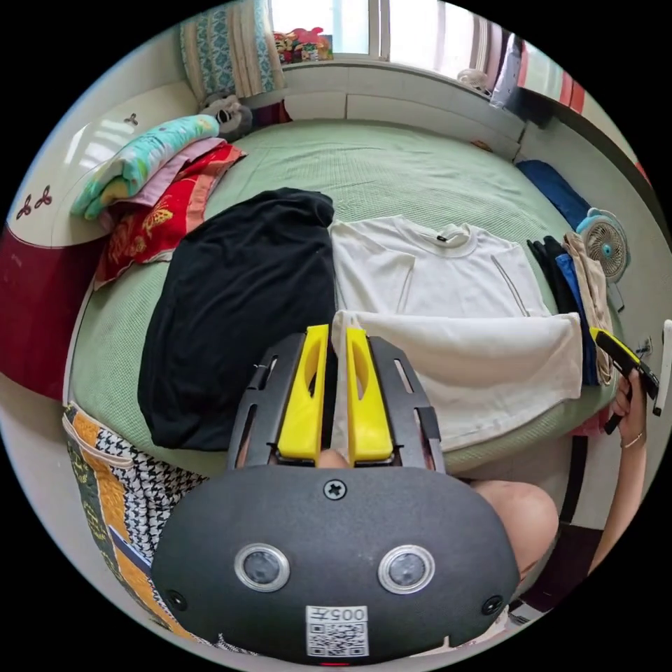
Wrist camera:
### What's the z-distance of the surface at (418,277) from the camera?
About 12.5 inches.

### Distance, the surface at (418,277) to the surface at (223,385)?
About 13.7 inches.

### From the camera, how far is the surface at (223,385)?
About 8.9 inches.

### Compare the surface at (325,176) with the surface at (204,302): which one is closer to the camera?
The surface at (204,302).

### From the viewpoint of this shot, is the surface at (463,453) under 17 inches away? (yes/no)
Yes.

### What's the difference between how far the surface at (299,232) is and how far the surface at (191,300) is from the camera?
About 1.5 inches.

